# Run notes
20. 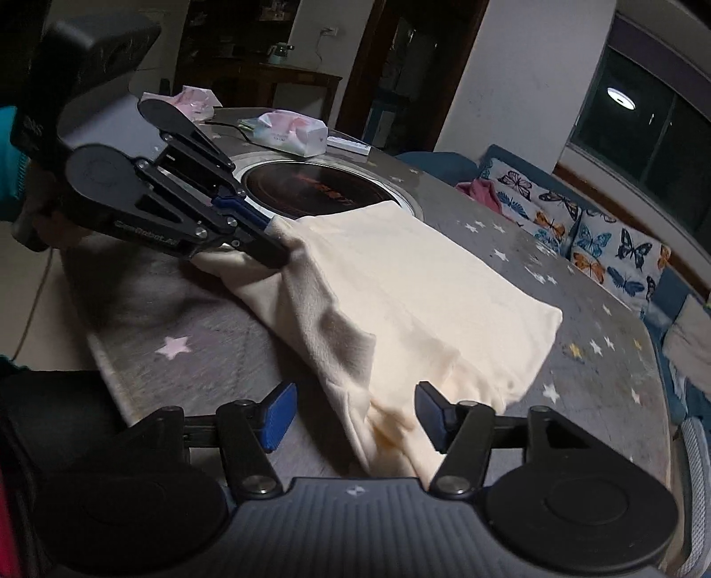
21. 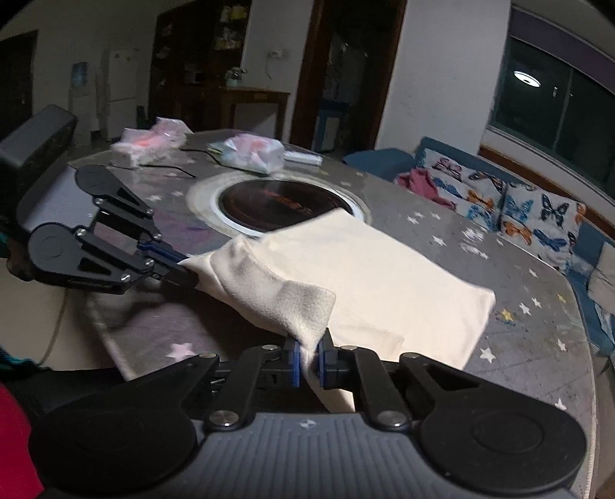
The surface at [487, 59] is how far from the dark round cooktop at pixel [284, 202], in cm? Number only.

198.1

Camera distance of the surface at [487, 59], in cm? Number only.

126.3

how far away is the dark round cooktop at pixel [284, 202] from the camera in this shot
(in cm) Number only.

48.3

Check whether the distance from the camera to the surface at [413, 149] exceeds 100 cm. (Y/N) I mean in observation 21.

Y.

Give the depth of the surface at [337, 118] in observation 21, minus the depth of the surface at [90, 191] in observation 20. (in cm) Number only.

308.2

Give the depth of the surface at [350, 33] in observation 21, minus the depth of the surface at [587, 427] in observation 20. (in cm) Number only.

271.0

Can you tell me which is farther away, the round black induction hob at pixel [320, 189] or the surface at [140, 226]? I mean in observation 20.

round black induction hob at pixel [320, 189]

